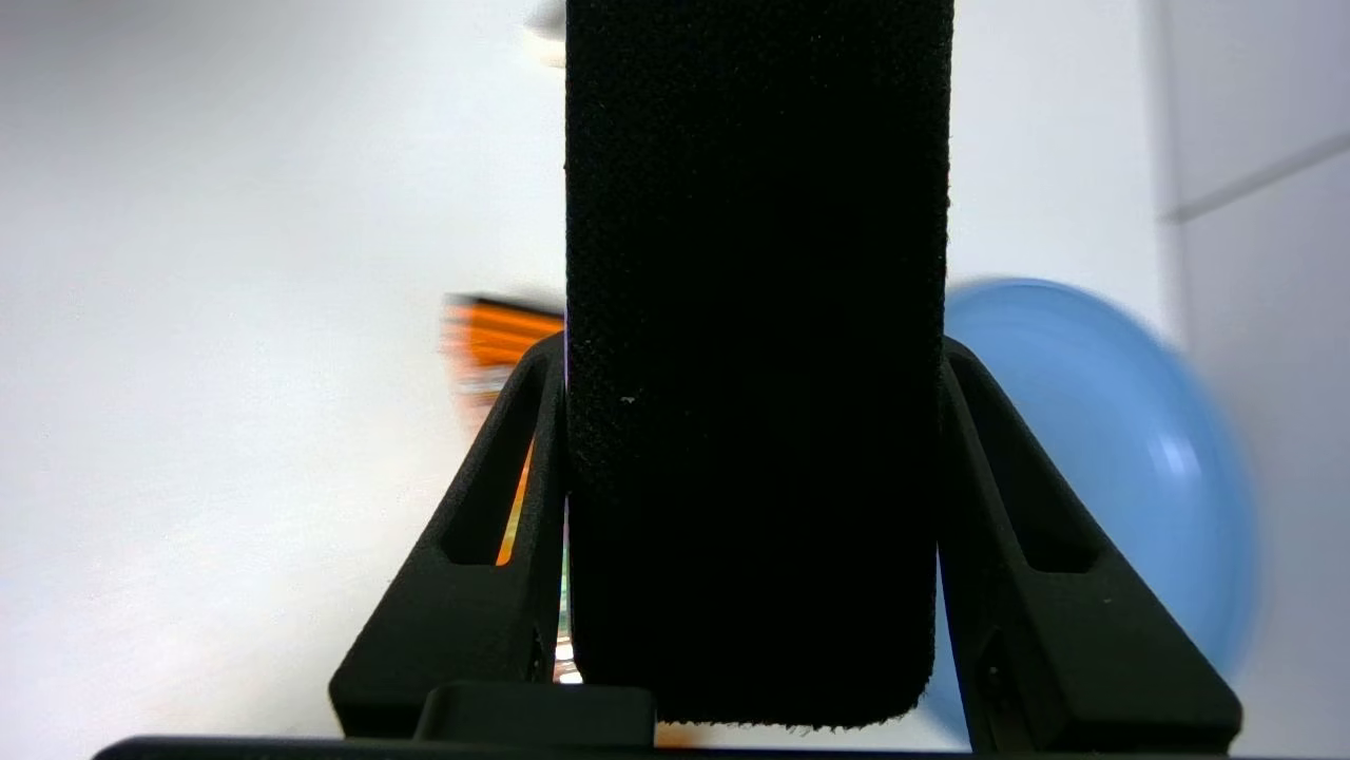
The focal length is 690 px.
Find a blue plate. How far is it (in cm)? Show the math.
Location: (1107, 453)
Opposite edges: (1011, 281), (1252, 583)
Apparent size = sqrt((1252 - 1011)**2 + (583 - 281)**2) = 386 px
Actual size ~ 17.7 cm
Depth = focal length * actual size / apparent size = 690 * 17.7 / 386 = 31.6 cm
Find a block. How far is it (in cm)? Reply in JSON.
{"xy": [754, 316], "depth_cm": 9.0}
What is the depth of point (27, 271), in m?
0.227
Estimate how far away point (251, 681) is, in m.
0.222
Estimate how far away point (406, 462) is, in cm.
24.8
